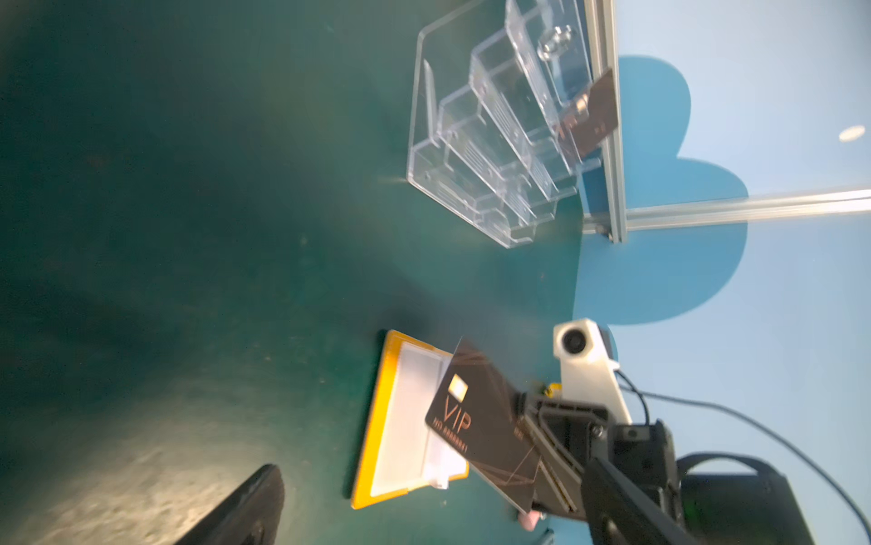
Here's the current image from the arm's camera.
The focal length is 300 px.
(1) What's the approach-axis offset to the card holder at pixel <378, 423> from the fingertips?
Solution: 81 mm
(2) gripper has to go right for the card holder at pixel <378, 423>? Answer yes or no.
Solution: no
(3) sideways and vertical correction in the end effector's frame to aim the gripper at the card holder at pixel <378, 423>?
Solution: left by 31 mm / down by 64 mm
